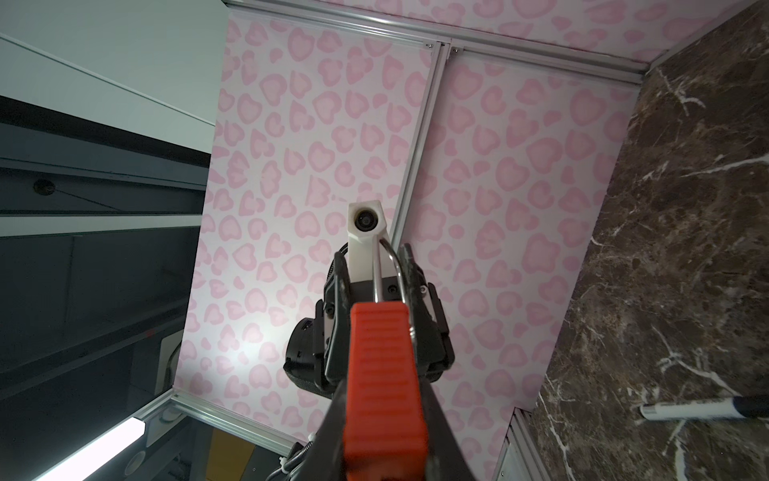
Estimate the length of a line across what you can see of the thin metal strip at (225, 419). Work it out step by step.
True span ≈ 37.8 cm
Endpoints: (170, 397), (290, 447)
Apparent span = √((290 - 170)² + (447 - 397)²) = 130 px
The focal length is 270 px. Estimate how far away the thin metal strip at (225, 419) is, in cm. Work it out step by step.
Depth = focal length × true span / apparent span = 270 × 37.8 / 130 = 78.5 cm
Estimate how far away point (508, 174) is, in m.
0.62
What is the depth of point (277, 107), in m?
0.69
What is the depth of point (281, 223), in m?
0.72
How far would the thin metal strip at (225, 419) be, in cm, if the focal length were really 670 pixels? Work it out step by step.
Depth = focal length × true span / apparent span = 670 × 37.8 / 130 = 194.8 cm
